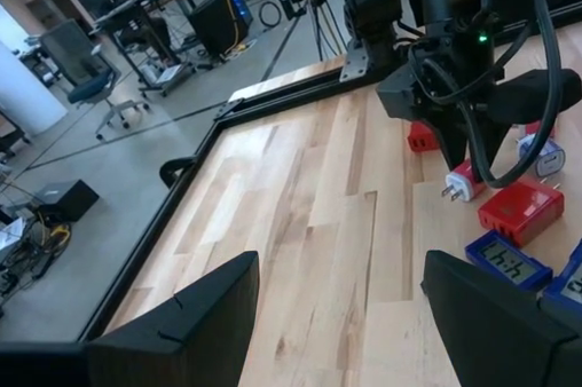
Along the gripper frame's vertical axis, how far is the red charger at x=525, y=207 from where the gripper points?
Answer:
The TCP, moving up or down in the gripper frame to center on the red charger at x=525, y=207, needs to go 6.2 cm down.
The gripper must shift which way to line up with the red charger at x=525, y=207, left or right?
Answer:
Relative to my fingers, the red charger at x=525, y=207 is on my right.
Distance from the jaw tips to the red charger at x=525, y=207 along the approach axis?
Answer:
Ignoring sideways offset, the red charger at x=525, y=207 is ahead of the fingertips along the approach axis by 20.7 cm.
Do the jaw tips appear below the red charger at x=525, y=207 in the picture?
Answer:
Yes.
